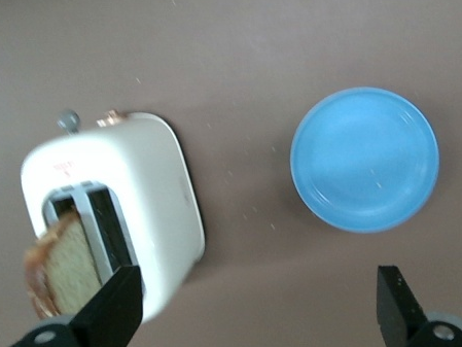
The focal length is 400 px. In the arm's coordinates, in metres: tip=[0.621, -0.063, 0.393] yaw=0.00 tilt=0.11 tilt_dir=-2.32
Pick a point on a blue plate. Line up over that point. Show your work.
Blue plate: pixel (363, 159)
Going straight down, the gripper lands at: (299, 119)
Offset right in the picture ≈ 0.089 m
Offset up in the picture ≈ -0.054 m
Picture right, in the arm's axes = (cos(yaw), sin(yaw)) = (cos(0.00), sin(0.00)) = (1.000, 0.000)
Picture up, in the arm's axes = (-sin(yaw), cos(yaw)) = (0.000, 1.000)
Move = offset right · picture right + offset up · picture up = 0.089 · (1.000, 0.000) + (-0.054) · (0.000, 1.000) = (0.089, -0.054) m
New position = tip + move = (0.621, -0.063) + (0.089, -0.054) = (0.710, -0.117) m
Length of the move = √(0.089² + (-0.054)²) = 0.104 m
Already lined up (within 0.02 m)? 0.104 ≥ 0.02, so no
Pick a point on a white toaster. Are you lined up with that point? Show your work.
White toaster: pixel (119, 172)
Going straight down, the gripper lands at: (299, 119)
Offset right in the picture ≈ -0.184 m
Offset up in the picture ≈ -0.029 m
Picture right, in the arm's axes = (cos(yaw), sin(yaw)) = (cos(0.00), sin(0.00)) = (1.000, 0.000)
Picture up, in the arm's axes = (-sin(yaw), cos(yaw)) = (0.000, 1.000)
Move = offset right · picture right + offset up · picture up = -0.184 · (1.000, 0.000) + (-0.029) · (0.000, 1.000) = (-0.184, -0.029) m
New position = tip + move = (0.621, -0.063) + (-0.184, -0.029) = (0.437, -0.092) m
Length of the move = √((-0.184)² + (-0.029)²) = 0.186 m
Lined up (within 0.02 m)? 0.186 ≥ 0.02, so no
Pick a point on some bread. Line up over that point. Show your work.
Bread: pixel (60, 267)
Going straight down, the gripper lands at: (299, 119)
Offset right in the picture ≈ -0.227 m
Offset up in the picture ≈ -0.111 m
Picture right, in the arm's axes = (cos(yaw), sin(yaw)) = (cos(0.00), sin(0.00)) = (1.000, 0.000)
Picture up, in the arm's axes = (-sin(yaw), cos(yaw)) = (0.000, 1.000)
Move = offset right · picture right + offset up · picture up = -0.227 · (1.000, 0.000) + (-0.111) · (0.000, 1.000) = (-0.227, -0.111) m
New position = tip + move = (0.621, -0.063) + (-0.227, -0.111) = (0.394, -0.174) m
Length of the move = √((-0.227)² + (-0.111)²) = 0.253 m
Already lined up (within 0.02 m)? 0.253 ≥ 0.02, so no
